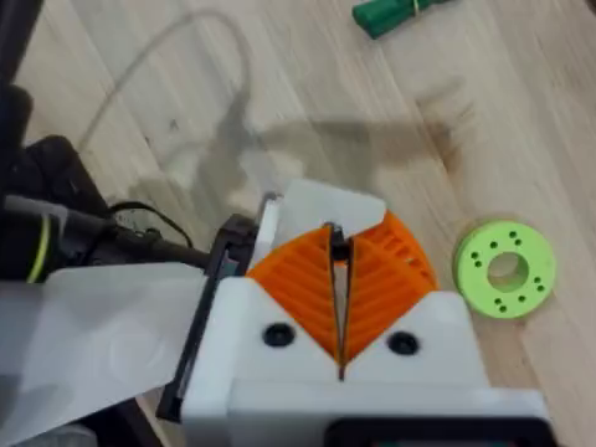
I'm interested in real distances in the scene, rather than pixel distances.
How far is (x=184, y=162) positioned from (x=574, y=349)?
40.8 centimetres

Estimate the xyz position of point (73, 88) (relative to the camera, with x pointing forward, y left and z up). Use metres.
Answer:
(0.405, 0.193, 0.117)

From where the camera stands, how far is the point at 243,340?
0.117 m

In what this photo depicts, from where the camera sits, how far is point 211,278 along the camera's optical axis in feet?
0.713

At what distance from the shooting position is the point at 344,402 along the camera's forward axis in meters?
0.098

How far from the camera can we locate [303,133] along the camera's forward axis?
40.1 cm

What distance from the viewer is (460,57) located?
0.385 metres

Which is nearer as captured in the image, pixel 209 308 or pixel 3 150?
pixel 3 150

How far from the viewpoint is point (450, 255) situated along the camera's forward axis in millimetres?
413

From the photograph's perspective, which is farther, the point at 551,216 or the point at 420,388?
the point at 551,216

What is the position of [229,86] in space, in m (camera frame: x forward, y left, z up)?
(0.397, 0.059, 0.119)

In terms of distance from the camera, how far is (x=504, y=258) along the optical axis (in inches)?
16.06

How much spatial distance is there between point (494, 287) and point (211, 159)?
278mm

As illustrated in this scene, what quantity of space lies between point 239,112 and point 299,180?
19.4cm

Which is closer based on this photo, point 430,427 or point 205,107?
point 430,427

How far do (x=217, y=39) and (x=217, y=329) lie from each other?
1.086ft

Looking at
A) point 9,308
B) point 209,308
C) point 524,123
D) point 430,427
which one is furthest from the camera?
point 524,123

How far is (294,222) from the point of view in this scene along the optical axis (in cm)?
22.5

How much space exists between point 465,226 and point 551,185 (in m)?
0.087

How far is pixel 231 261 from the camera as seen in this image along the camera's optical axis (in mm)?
218

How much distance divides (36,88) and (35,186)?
8.5 centimetres

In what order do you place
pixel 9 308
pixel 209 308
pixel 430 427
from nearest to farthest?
pixel 430 427 < pixel 9 308 < pixel 209 308

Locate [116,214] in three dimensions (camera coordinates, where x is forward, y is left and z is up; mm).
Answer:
(420, 163, 8)
